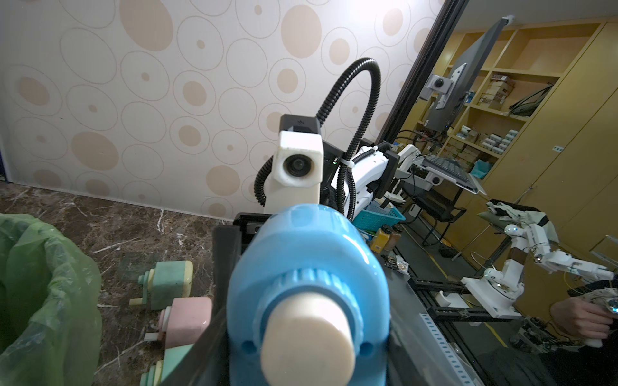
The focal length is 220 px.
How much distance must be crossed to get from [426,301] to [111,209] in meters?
0.993

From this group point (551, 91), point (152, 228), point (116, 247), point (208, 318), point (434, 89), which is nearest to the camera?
point (208, 318)

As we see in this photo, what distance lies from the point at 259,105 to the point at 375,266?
62.2cm

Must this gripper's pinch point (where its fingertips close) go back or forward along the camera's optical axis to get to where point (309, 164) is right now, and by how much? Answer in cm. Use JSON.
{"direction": "forward", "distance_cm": 6.0}

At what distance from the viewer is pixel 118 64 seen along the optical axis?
515 mm

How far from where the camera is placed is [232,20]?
0.513 meters

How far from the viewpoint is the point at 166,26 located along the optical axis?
497 mm

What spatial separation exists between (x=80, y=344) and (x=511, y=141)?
398.6cm

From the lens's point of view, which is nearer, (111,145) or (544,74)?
(111,145)

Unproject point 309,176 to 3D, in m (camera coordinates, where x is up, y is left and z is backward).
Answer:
(0.011, -0.002, -0.160)

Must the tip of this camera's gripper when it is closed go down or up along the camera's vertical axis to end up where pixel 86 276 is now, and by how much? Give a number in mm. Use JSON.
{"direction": "down", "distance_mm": 31}

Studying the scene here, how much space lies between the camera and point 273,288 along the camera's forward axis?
67 millimetres

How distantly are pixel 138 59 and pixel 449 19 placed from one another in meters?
0.803

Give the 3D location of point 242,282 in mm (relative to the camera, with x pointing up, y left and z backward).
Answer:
(-28, 21, -71)

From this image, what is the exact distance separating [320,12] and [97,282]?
657 mm

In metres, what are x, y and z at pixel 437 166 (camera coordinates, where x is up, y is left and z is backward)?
(0.074, -0.392, -0.644)

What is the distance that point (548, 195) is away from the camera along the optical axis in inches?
95.07

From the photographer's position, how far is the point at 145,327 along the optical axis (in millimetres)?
389

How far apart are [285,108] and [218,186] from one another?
12.67 inches

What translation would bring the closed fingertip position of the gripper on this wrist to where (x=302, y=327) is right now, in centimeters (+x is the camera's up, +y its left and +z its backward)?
(1.6, 0.1, 3.7)

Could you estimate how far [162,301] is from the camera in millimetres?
407

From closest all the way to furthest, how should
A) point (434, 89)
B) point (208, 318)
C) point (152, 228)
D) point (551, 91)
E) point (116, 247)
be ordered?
point (208, 318) < point (116, 247) < point (152, 228) < point (434, 89) < point (551, 91)

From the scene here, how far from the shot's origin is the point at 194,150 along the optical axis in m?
0.645

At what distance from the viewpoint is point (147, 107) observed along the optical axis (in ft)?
1.863

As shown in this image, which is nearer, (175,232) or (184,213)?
(175,232)

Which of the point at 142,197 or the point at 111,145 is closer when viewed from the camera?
the point at 111,145

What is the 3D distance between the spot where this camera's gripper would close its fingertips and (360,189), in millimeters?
415
